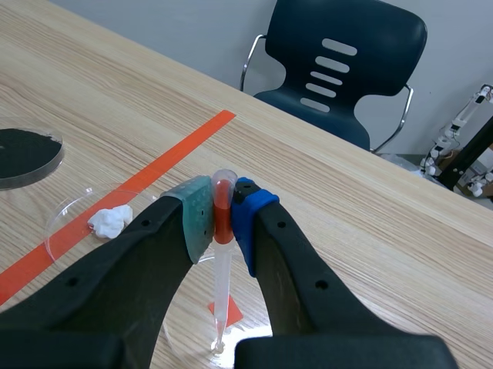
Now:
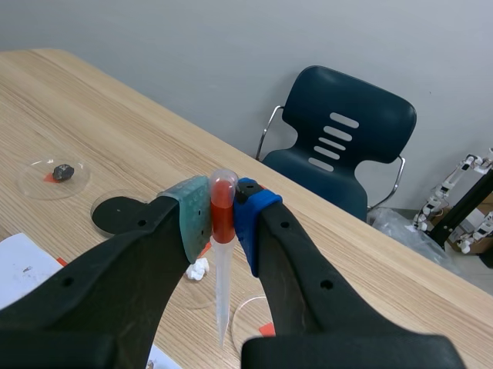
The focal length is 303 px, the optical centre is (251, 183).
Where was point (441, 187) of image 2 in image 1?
[451, 126]
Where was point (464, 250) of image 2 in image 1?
[476, 193]
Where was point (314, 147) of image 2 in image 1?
[306, 85]
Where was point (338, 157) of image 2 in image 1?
[334, 94]
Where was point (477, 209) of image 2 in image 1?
[489, 149]
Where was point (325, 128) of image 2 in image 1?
[317, 59]
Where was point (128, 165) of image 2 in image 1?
[33, 91]
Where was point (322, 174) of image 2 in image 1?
[317, 115]
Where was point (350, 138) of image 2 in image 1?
[347, 69]
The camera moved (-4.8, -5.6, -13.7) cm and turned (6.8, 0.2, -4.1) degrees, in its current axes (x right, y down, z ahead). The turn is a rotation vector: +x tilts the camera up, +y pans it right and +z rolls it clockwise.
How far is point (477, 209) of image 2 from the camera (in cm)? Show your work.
Same point in image 1: (489, 149)
Lens distortion: too large to triangulate
Estimated depth ≈ 162.4 cm
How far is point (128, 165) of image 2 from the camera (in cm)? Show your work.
Same point in image 1: (33, 91)
Lens distortion: small
Corrected for the turn = (33, 91) rotated by (-6.8, -0.2, 4.1) degrees = (44, 114)
Disparity in x = 44 − 128 = -84 px
Pixels from centre = 44 − 251 = -207 px
Depth = (focal length × move right − pixels from centre × move ahead) / disparity = (303 × (-4.8) − (-207) × (-13.7)) / (-84) = (-1454.4 − 2835.9) / (-84) = -4290.3 / (-84) = 51.1 cm
